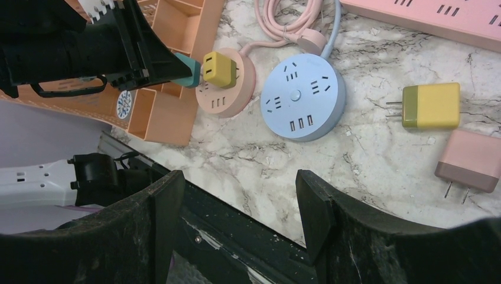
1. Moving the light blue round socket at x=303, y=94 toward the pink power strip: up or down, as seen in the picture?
up
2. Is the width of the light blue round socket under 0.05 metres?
nope
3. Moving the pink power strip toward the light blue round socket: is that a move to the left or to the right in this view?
left
